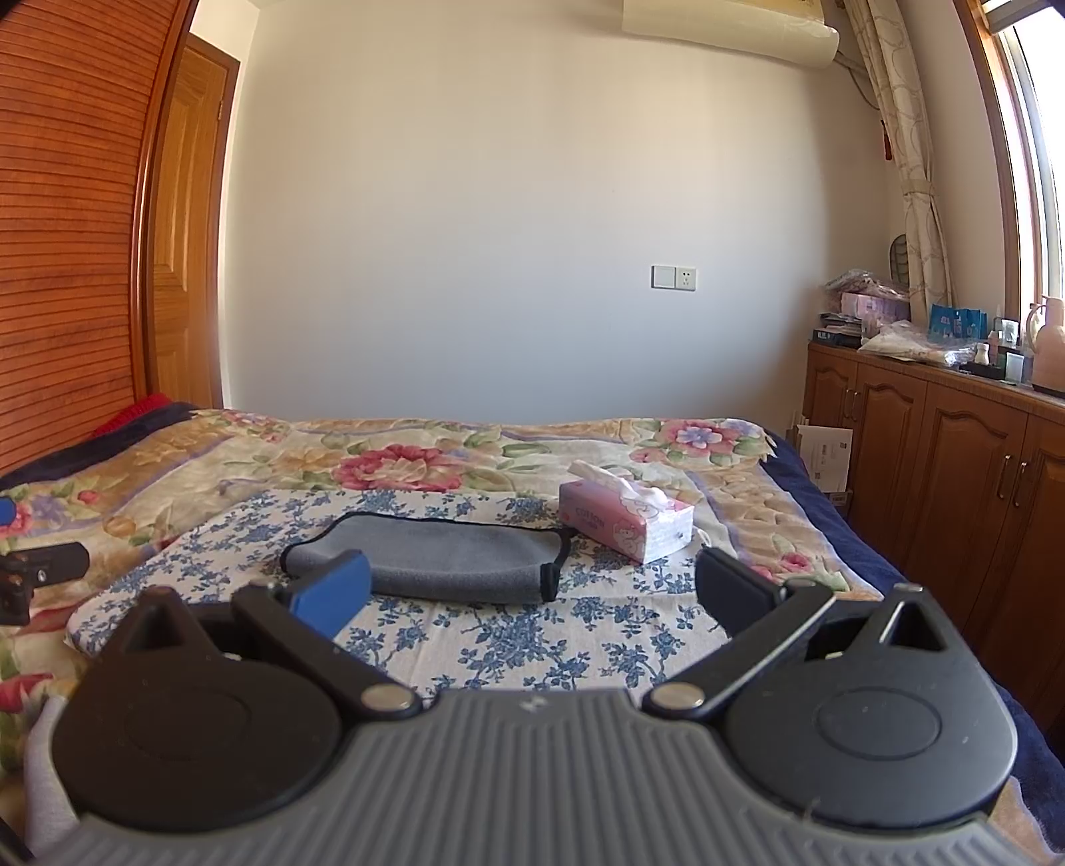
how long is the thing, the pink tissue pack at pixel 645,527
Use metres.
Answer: around 0.176 metres
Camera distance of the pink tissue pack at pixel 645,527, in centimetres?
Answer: Close to 52.0 centimetres.
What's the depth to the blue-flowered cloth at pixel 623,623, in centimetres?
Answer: Its depth is about 42.3 centimetres.
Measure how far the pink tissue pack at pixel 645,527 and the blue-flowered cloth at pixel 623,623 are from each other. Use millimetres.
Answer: I'd say 127 millimetres.
